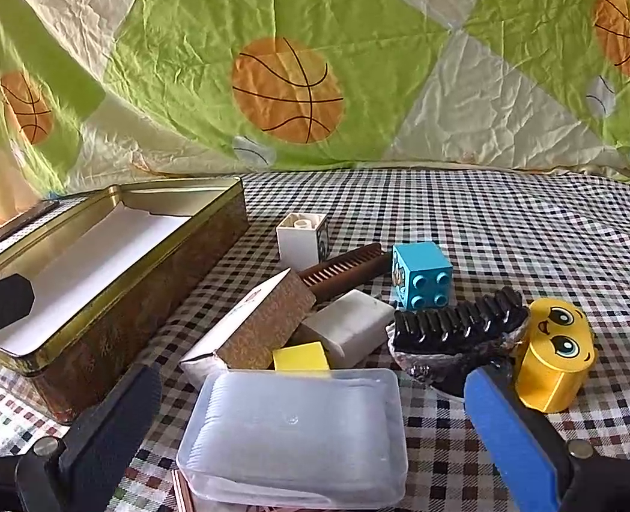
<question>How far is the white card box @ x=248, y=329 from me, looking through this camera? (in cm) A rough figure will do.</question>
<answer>18</answer>
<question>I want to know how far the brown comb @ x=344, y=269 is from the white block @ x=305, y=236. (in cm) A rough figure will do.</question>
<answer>4</answer>
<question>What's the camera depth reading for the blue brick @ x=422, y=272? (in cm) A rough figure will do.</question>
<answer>23</answer>
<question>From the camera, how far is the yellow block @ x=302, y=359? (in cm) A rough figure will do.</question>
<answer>17</answer>
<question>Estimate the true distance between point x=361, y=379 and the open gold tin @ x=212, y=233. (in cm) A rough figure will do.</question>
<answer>21</answer>
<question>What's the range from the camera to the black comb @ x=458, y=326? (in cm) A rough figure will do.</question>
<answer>16</answer>
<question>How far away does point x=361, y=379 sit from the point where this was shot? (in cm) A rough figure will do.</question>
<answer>14</answer>
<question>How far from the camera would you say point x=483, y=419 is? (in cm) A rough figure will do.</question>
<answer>9</answer>
